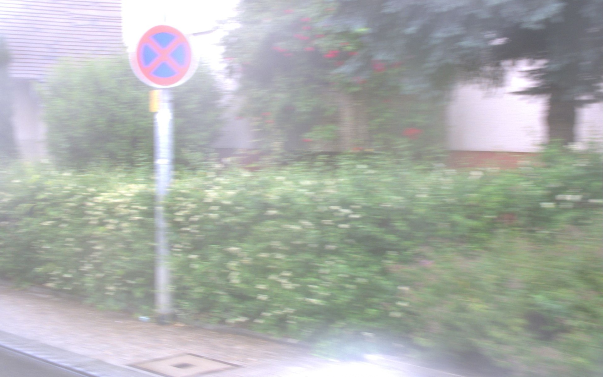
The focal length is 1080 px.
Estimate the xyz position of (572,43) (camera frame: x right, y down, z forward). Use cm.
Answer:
(225, -116, 887)

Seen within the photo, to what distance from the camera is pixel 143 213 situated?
1033 centimetres

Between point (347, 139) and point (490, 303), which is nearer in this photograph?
point (490, 303)

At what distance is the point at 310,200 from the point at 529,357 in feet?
8.10

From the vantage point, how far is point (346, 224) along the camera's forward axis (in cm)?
795

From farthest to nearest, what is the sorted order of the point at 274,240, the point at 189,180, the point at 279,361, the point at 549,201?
the point at 189,180, the point at 274,240, the point at 279,361, the point at 549,201

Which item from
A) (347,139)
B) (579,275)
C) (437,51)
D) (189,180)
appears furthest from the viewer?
(189,180)

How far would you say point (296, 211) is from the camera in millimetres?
8432

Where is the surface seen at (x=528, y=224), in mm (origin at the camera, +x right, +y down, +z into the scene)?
(1580, 270, 7434)

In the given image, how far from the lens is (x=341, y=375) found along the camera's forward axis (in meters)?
7.67

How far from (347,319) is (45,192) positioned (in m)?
5.59

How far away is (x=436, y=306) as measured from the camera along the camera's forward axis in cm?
716

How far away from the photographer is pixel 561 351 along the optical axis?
6603 mm

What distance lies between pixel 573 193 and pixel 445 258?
1100mm

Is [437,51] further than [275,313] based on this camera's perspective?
Yes

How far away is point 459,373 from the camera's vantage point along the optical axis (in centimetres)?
729

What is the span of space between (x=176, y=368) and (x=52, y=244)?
4.51 m

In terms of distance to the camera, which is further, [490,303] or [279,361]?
[279,361]

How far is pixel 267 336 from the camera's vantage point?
9140 millimetres

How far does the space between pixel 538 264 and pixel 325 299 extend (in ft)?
6.26

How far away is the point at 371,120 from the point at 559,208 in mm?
10081

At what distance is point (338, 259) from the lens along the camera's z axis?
8.09 meters

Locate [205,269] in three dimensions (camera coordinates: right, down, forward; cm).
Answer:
(-83, 74, 953)
